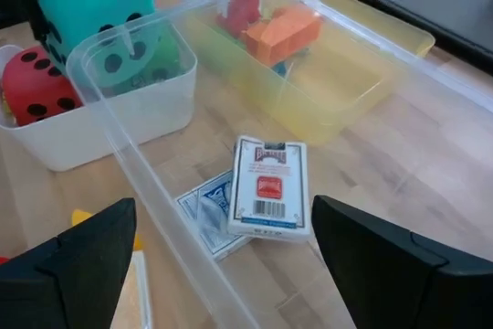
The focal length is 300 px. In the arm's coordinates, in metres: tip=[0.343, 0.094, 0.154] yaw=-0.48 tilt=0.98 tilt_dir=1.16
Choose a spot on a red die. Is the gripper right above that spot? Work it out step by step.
Red die: at (30, 93)
Spot straight below the gripper: (236, 301)
Error right in the picture ≈ -0.183 m
Error up in the picture ≈ 0.169 m
Picture right, in the arm's axes = (cos(yaw), sin(yaw)) = (cos(-0.48), sin(-0.48)) = (0.887, -0.462)
Picture up, in the arm's axes = (-sin(yaw), cos(yaw)) = (0.462, 0.887)
Move = error right * picture right + error up * picture up = -0.183 * (0.887, -0.462) + 0.169 * (0.462, 0.887) = (-0.084, 0.234) m
Goal = tip + move = (0.343, 0.094) + (-0.084, 0.234) = (0.259, 0.328) m
Length of the move = sqrt((-0.084)^2 + 0.234^2) = 0.249 m
Lined up (within 0.02 m)? 0.249 >= 0.02, so no
